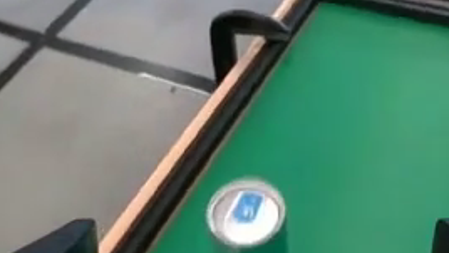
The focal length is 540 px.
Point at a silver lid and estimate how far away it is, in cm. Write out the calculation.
Location: (247, 208)
Edges: (219, 240), (272, 187)
Apparent span = √((272 − 219)² + (240 − 187)²) = 75 px
Real span ≈ 5.1 cm
Depth = focal length × real span / apparent span = 540 × 5.1 / 75 = 36.7 cm
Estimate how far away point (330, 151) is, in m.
0.56
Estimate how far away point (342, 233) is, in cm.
49.2
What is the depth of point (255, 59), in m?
0.65
